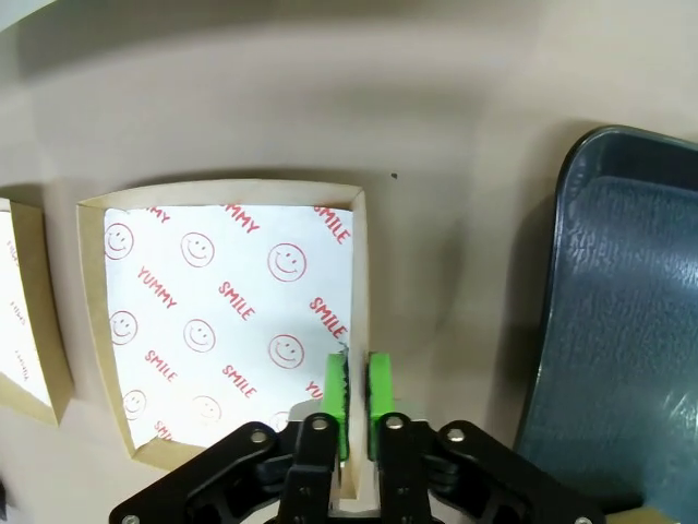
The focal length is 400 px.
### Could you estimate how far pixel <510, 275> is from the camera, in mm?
166 mm

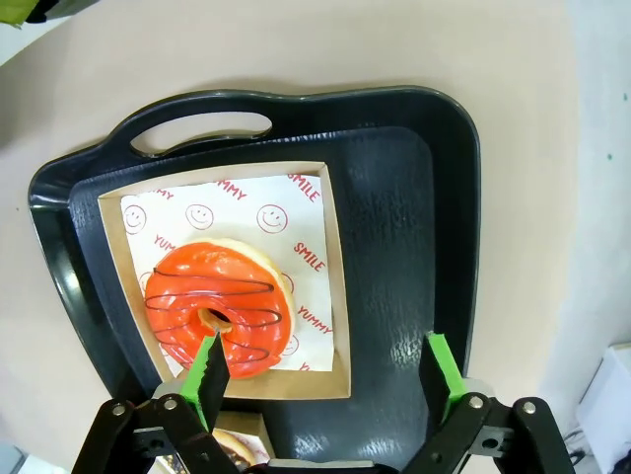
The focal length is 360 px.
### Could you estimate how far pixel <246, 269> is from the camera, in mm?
185 mm

